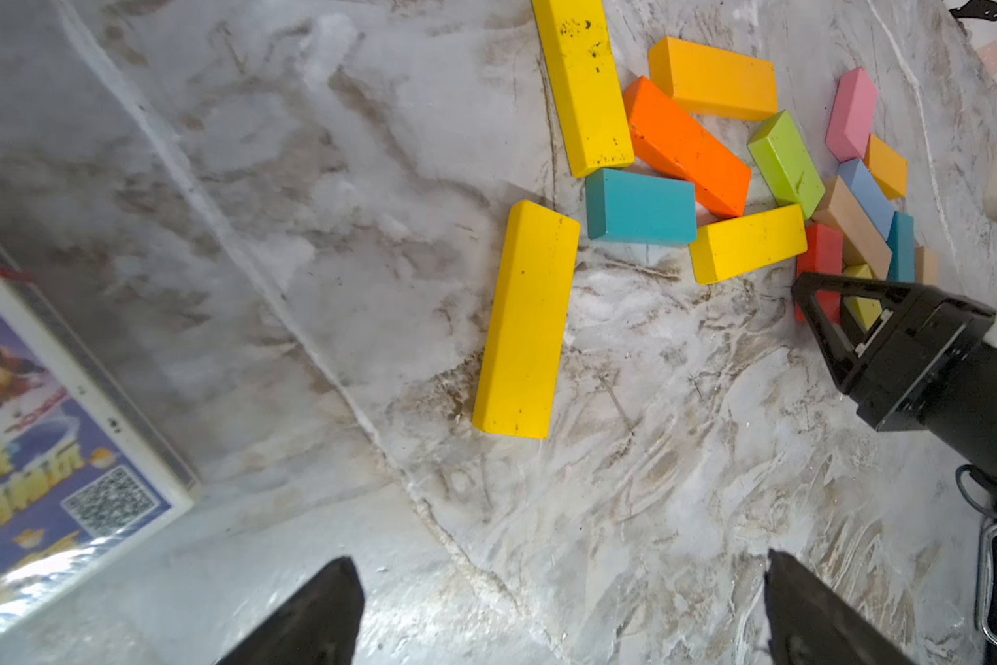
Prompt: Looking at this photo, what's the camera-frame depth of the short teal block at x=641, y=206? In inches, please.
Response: 8.5 in

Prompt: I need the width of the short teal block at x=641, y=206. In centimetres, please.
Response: 3.2 cm

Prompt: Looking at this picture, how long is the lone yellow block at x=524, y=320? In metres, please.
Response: 0.091 m

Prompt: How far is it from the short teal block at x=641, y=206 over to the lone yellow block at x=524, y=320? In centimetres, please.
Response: 8.4 cm

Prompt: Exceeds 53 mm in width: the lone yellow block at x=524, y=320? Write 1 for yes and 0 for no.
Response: 0

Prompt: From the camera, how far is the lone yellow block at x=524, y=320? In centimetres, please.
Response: 18.2 cm

